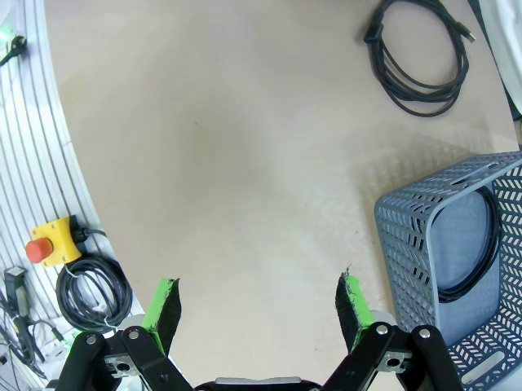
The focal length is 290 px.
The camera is 32 cm above the table.
